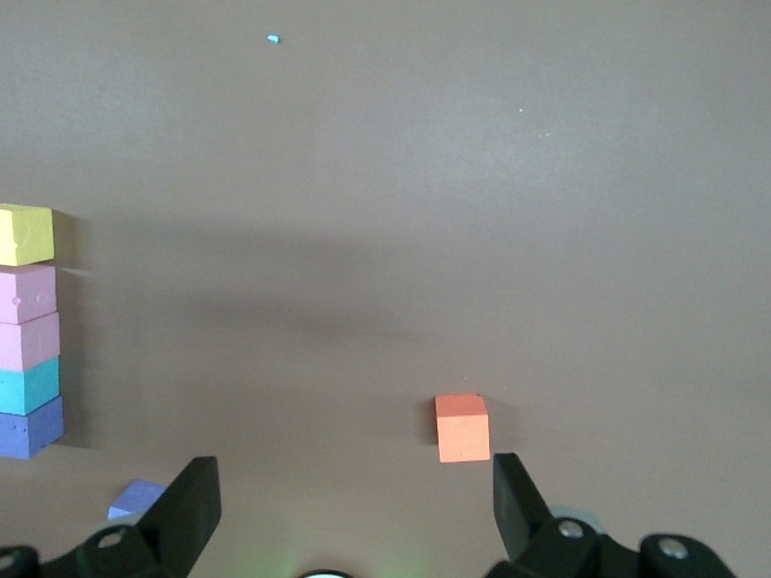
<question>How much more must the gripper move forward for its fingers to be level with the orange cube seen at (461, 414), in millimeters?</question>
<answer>377</answer>
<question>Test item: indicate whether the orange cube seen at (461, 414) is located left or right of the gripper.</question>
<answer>right</answer>
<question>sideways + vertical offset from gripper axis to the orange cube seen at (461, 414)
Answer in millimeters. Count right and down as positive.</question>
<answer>(102, 132)</answer>
